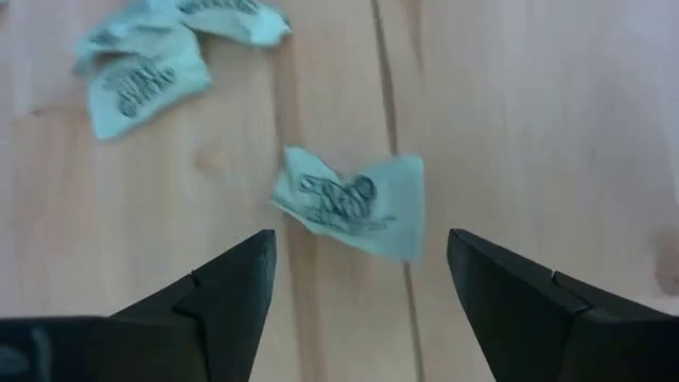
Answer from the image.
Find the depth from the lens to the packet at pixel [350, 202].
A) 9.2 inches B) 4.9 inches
B) 4.9 inches
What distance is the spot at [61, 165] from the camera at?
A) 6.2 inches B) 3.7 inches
A) 6.2 inches
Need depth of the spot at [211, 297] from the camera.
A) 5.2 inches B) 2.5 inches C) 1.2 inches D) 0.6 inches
B) 2.5 inches
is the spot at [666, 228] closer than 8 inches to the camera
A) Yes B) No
A) Yes
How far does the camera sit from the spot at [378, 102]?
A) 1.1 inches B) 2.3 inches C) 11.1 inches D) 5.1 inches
D) 5.1 inches
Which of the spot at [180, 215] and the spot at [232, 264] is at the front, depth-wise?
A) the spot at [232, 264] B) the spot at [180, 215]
A) the spot at [232, 264]
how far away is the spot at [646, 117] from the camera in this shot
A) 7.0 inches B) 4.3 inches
B) 4.3 inches
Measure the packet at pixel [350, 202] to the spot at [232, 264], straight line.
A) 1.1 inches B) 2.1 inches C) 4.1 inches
B) 2.1 inches
